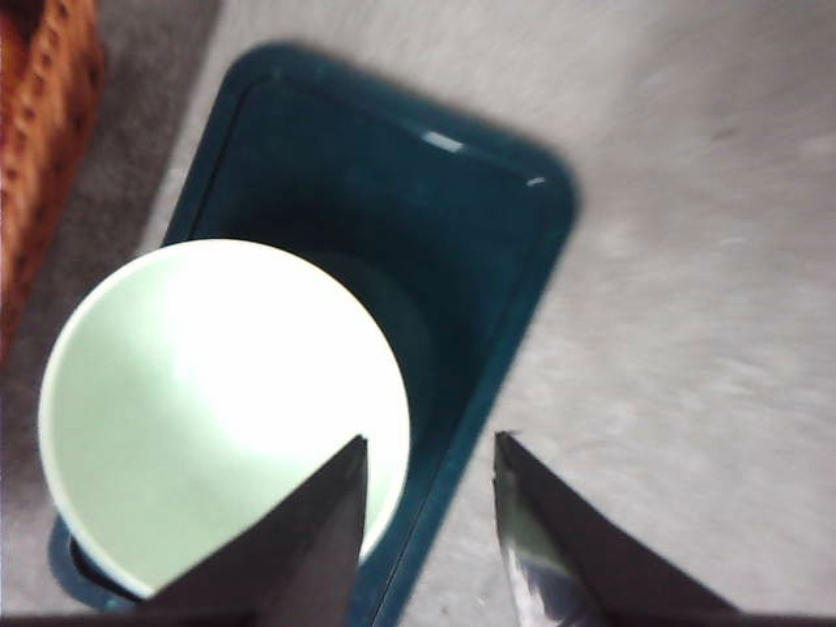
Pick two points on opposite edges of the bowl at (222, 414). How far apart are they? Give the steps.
Actual size ≈ 13.0 cm
Edge pixels: (39, 444), (401, 376)
Size in pixels = sqrt((401 - 39)^2 + (444 - 376)^2) = 368 px
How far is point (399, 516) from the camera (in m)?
0.263
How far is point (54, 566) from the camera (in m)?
0.275
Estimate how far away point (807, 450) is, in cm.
25.3
